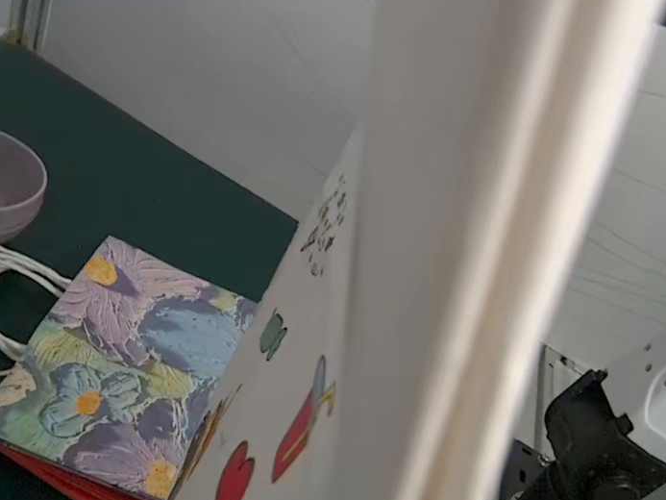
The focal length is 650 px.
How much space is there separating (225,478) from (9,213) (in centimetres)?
39.6

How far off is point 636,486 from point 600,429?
45 millimetres

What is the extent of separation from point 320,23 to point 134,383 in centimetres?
46.3

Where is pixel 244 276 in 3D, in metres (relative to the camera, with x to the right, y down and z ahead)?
(-0.090, 0.026, 0.652)

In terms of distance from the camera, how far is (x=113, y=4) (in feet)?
2.691

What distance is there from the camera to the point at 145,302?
0.513m

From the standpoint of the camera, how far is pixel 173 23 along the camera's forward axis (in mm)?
804

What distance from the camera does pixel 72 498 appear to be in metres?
0.394

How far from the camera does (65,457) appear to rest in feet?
1.271

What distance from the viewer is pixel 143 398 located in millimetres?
441

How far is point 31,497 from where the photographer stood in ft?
1.271

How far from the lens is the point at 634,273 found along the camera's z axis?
0.749 m

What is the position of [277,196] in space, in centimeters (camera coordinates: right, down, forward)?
(-7.3, -6.3, 84.6)

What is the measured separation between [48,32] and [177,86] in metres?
0.192

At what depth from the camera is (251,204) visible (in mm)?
760

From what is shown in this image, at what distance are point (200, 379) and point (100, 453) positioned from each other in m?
0.095

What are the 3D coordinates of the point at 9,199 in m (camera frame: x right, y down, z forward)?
(-0.270, -0.038, 0.538)
